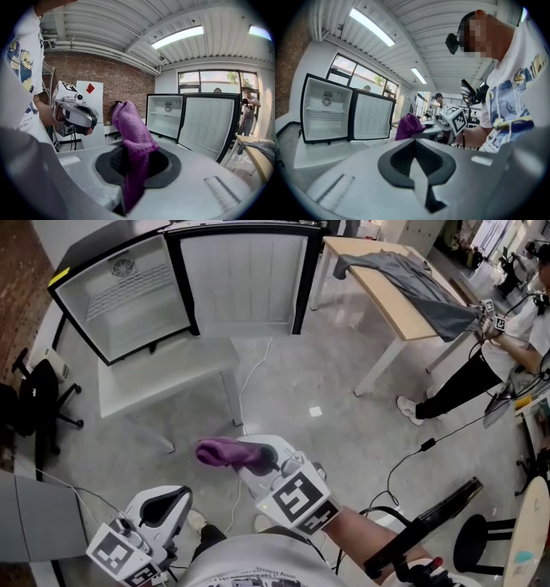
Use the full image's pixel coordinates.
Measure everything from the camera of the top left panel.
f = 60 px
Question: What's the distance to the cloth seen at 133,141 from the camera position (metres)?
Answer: Roughly 0.083 metres from the viewpoint.

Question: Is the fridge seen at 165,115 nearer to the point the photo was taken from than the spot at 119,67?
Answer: yes

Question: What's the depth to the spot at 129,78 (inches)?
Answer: About 85.2 inches.

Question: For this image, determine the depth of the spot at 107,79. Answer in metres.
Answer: 1.691 metres.

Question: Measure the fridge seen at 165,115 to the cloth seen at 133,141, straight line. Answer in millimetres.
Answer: roughly 798 millimetres

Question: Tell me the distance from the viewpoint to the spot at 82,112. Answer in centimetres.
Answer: 11.5 centimetres.

